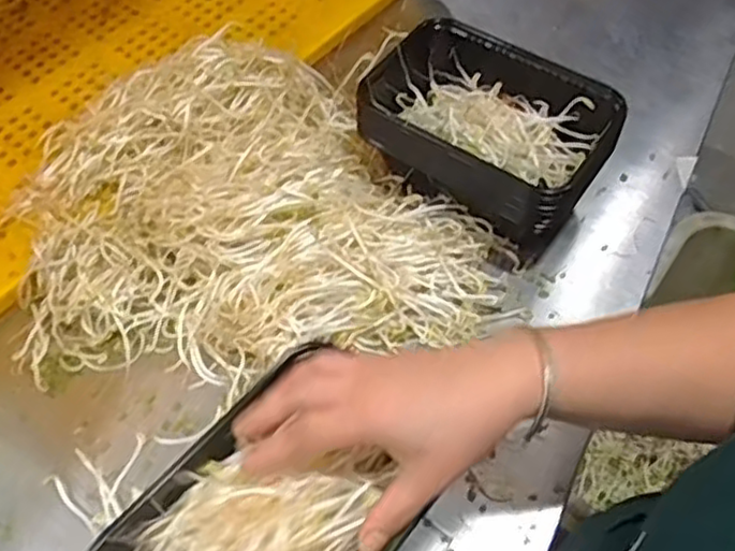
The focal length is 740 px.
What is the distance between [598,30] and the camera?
751 millimetres

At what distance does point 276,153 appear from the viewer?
2.011 ft

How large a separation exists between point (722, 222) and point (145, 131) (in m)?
0.679

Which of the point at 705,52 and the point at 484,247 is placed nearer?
the point at 484,247

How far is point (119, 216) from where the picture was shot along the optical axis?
59.4 centimetres

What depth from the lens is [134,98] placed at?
62.3cm

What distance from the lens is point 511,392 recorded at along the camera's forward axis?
35.1cm

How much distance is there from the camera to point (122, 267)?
0.575 metres

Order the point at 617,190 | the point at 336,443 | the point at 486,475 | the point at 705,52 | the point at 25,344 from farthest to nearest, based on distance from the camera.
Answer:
the point at 705,52 > the point at 617,190 > the point at 25,344 > the point at 486,475 > the point at 336,443

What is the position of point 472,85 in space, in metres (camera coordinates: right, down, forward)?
(0.089, -0.160, 0.617)

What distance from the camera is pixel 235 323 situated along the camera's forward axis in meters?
0.527

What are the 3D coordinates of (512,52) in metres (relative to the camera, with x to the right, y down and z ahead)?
(0.116, -0.178, 0.583)

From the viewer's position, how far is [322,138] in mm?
637

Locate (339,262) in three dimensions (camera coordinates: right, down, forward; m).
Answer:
(-0.021, -0.010, 0.547)

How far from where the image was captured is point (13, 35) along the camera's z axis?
745mm

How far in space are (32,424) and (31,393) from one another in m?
0.024

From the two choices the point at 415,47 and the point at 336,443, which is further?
the point at 415,47

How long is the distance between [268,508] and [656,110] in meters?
0.524

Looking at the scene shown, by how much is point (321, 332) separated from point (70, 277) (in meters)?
0.198

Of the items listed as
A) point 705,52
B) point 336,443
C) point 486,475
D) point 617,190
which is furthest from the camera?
point 705,52

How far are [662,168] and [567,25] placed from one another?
21.1cm

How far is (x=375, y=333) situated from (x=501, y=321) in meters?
0.098

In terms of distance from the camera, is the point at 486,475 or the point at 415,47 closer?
the point at 486,475
